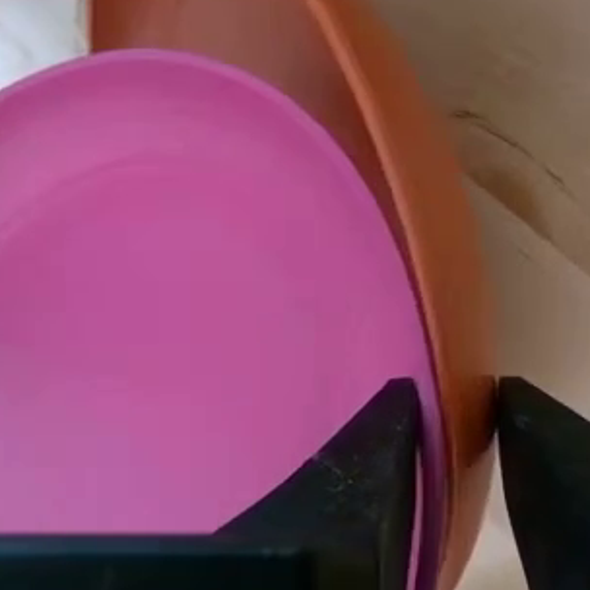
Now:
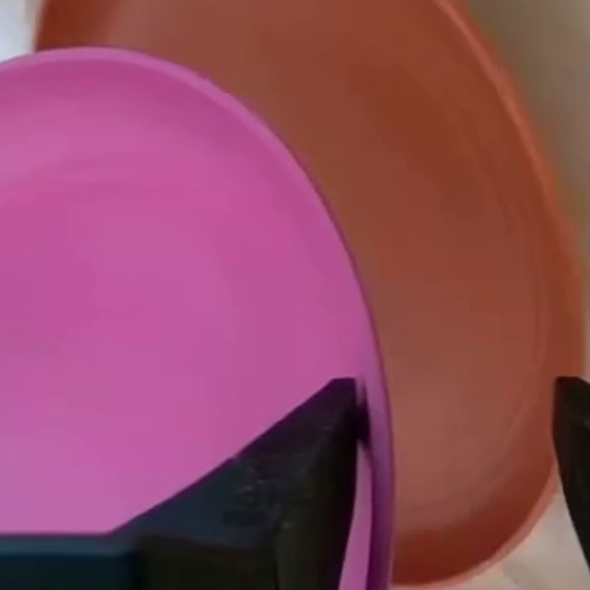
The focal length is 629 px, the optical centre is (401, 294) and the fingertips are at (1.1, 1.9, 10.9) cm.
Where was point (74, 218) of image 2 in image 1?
[134, 218]
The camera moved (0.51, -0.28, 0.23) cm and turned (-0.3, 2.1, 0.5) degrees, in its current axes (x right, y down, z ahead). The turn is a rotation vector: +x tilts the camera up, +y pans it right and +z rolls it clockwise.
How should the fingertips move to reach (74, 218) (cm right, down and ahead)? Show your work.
Same point in image 1: (134, 218)
Lens distortion: small
Without the rotation = (134, 218) rotated by (0.3, -2.1, -0.5) degrees = (105, 216)
Parallax in x = 105 - 74 = 31 px
Pixels from centre = 105 - 401 = -296 px
Depth = (focal length · move right - pixels from centre · move ahead) / parallax = (629 · 0.51 - (-296) · 0.23) / 31 = (320.79 - (-68.08)) / 31 = 388.87 / 31 = 12.5 cm
Right of the camera = (x - centre x) · depth / focal length = (74 - 401) · 12.5 / 629 = -6.5 cm
Down from the camera = (y - centre y) · depth / focal length = (218 - 294) · 12.5 / 629 = -1.5 cm
From the fingertips = (right, down, depth) - fingertips = (-6.5, -1.5, 12.5) - (1.1, 1.9, 10.9) = (-7.6, -3.4, 1.6) cm
Would closing now pinch that exact spot? no
